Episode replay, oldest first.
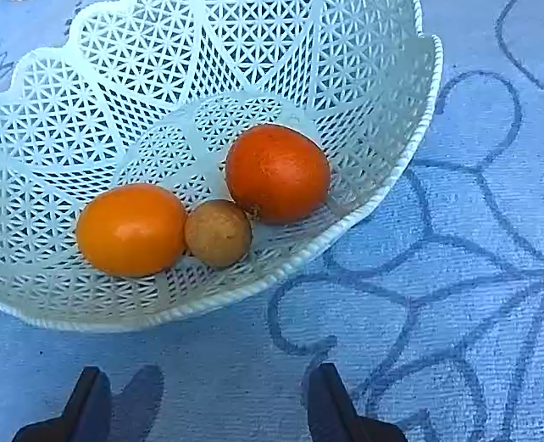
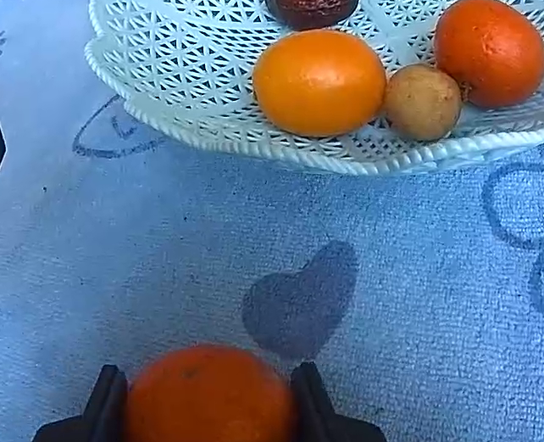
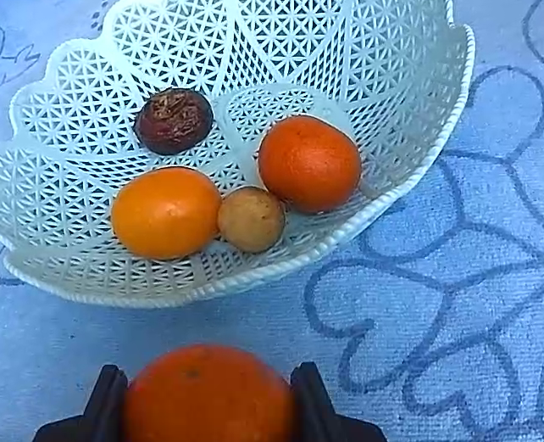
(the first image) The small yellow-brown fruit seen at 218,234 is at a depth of 7.4 inches.
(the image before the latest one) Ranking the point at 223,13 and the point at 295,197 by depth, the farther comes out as the point at 223,13.
